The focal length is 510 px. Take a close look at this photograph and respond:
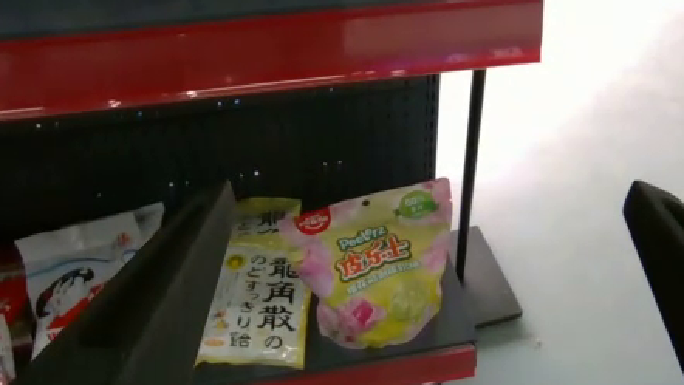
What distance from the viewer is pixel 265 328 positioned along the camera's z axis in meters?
0.607

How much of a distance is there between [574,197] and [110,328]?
4.623ft

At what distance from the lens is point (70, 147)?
697mm

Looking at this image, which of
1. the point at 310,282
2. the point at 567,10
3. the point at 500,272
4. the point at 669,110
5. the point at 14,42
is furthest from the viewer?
the point at 567,10

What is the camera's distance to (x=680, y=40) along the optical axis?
5.859 feet

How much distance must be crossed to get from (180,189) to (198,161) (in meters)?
0.060

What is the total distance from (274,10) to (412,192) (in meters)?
0.252

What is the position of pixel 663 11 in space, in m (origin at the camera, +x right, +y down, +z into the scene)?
(1.263, -0.712, 1.921)

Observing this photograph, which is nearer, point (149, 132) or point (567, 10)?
point (149, 132)

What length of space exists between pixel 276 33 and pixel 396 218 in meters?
0.263

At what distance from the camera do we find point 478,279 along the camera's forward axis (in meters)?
1.173

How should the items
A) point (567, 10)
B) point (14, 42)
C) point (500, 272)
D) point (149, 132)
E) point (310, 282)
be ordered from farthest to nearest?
point (567, 10), point (500, 272), point (149, 132), point (310, 282), point (14, 42)

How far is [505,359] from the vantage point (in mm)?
1025

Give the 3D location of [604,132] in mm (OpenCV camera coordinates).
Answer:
(799, -183, 1488)

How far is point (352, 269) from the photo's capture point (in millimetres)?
531

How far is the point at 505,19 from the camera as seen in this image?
0.294 m

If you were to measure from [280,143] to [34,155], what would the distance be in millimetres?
313

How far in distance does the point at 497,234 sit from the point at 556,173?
29.2 cm

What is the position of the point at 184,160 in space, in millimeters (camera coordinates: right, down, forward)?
(-212, -43, 729)

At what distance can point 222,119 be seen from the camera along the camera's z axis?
69.1 cm

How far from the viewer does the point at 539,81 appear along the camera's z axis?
65.90 inches

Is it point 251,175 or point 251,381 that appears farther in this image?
point 251,175

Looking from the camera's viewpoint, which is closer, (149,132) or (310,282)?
(310,282)
